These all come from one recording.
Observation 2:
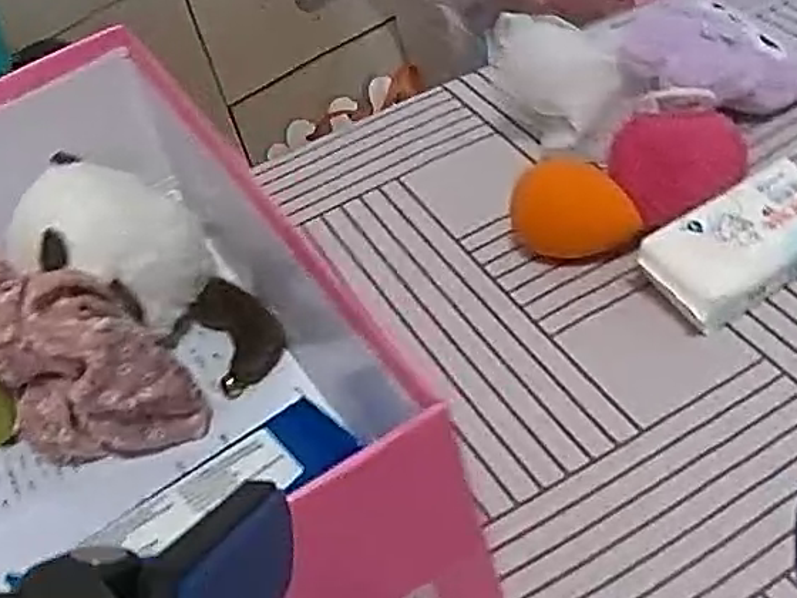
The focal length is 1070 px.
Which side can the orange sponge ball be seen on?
right
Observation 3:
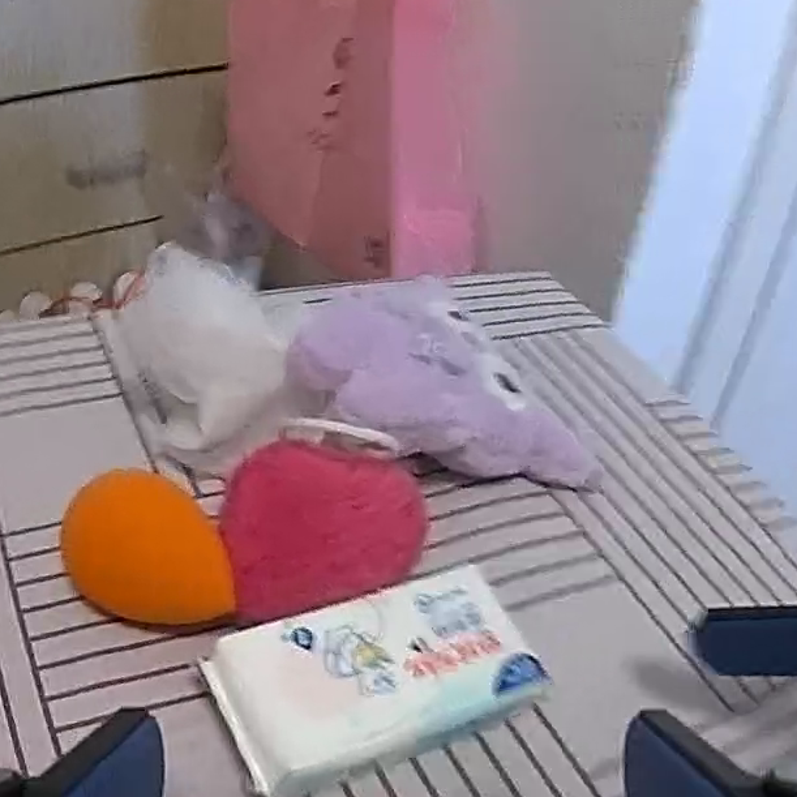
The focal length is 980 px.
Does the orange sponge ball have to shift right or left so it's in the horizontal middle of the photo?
right
